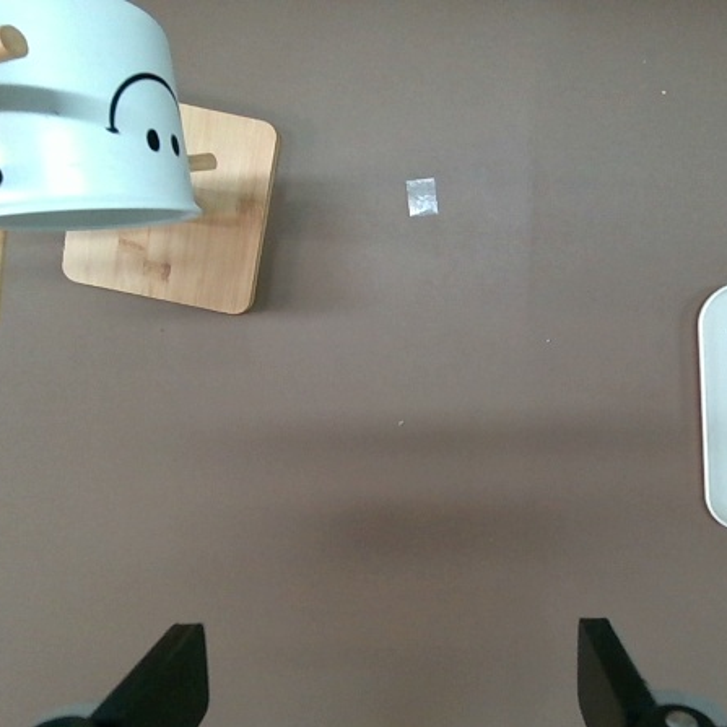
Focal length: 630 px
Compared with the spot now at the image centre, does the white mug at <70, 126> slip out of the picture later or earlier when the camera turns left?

later

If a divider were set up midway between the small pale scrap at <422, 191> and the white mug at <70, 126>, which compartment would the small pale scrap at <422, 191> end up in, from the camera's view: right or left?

right

